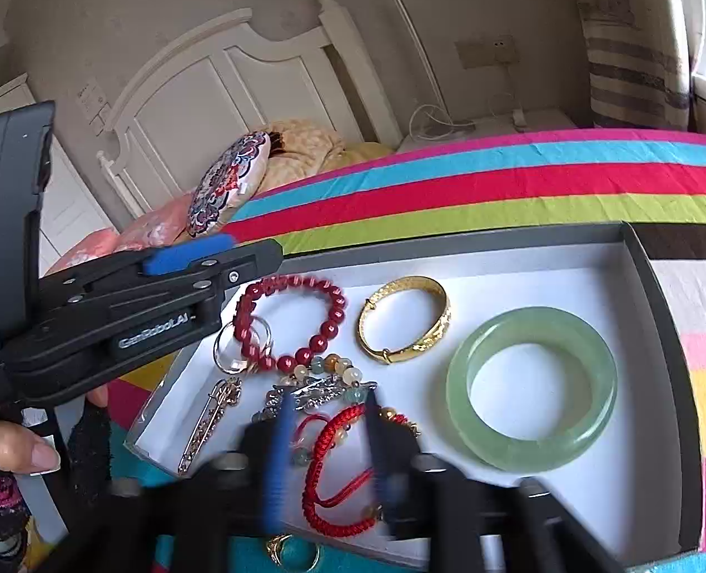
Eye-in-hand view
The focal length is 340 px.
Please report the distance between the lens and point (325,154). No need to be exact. Approximately 40 inches.
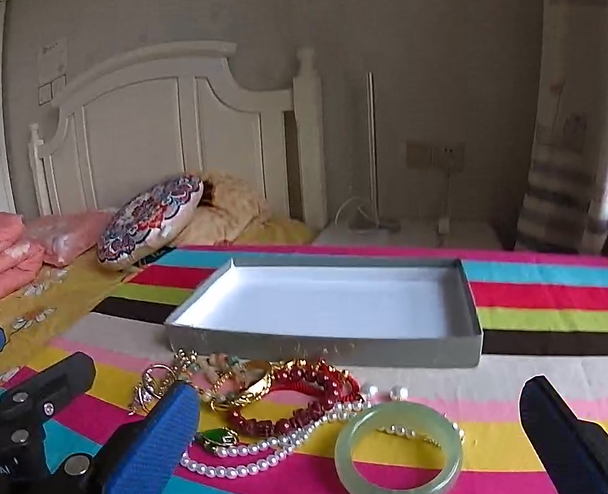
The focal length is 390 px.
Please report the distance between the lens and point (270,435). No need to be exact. Approximately 10 inches.
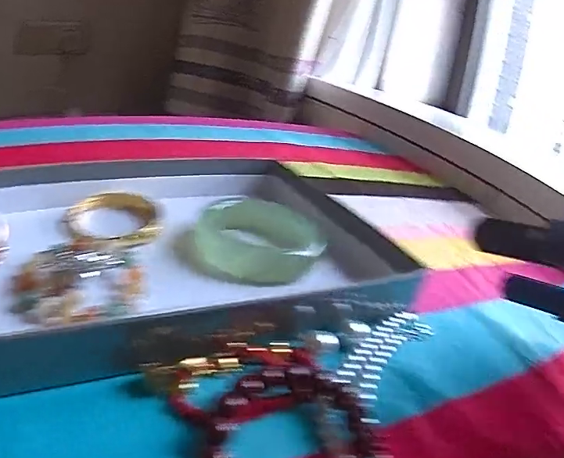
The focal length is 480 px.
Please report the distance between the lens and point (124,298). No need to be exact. Approximately 9 inches.
